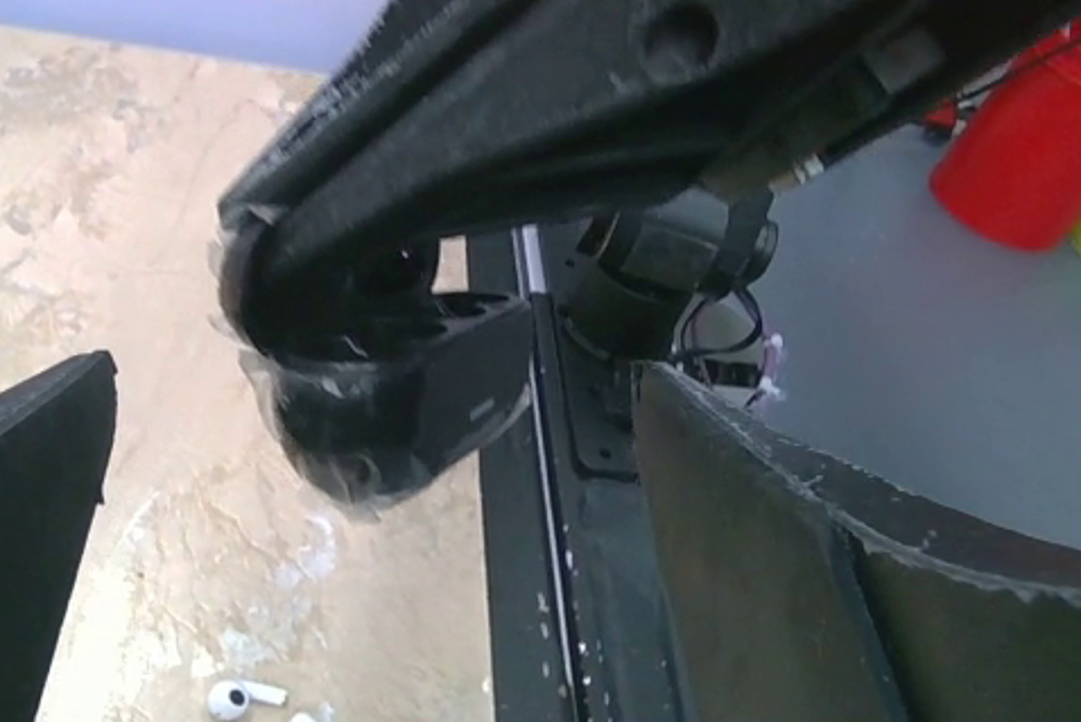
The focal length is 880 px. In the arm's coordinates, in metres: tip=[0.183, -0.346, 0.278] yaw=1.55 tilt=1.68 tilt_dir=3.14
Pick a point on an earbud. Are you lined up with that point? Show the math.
Earbud: at (229, 698)
Spot straight below the gripper: (368, 381)
Error right in the picture ≈ -0.027 m
Error up in the picture ≈ 0.043 m, ignoring height (the point only appears below the landing spot because of the viewpoint)
Picture right, in the arm's axes = (cos(yaw), sin(yaw)) = (cos(1.55), sin(1.55)) = (0.021, 1.000)
Picture up, in the arm's axes = (-sin(yaw), cos(yaw)) = (-1.000, 0.021)
Move = error right × picture right + error up × picture up = -0.027 × (0.021, 1.000) + 0.043 × (-1.000, 0.021) = (-0.044, -0.026) m
Goal = tip + move = (0.183, -0.346) + (-0.044, -0.026) = (0.139, -0.372) m
Length of the move = √((-0.044)² + (-0.026)²) = 0.051 m
Lined up (within 0.02 m)? 0.051 ≥ 0.02, so no
